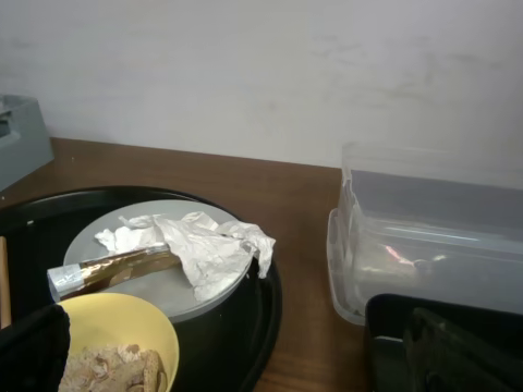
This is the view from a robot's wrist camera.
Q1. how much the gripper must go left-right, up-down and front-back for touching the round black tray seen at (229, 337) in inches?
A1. 0.2 left, 6.1 down and 5.7 forward

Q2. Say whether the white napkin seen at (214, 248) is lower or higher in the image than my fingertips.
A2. higher

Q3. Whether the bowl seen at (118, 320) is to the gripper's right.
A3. no

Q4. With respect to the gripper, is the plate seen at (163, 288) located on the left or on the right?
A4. left

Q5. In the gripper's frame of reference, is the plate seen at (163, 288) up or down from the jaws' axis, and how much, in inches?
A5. 5.9 down

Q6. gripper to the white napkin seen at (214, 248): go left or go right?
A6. left

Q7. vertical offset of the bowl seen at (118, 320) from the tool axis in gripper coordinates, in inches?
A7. 4.8 down

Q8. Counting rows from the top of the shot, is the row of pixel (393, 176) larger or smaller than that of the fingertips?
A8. smaller

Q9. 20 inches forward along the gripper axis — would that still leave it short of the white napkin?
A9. no

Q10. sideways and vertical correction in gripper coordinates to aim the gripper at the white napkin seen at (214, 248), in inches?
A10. 0.8 left and 4.2 down

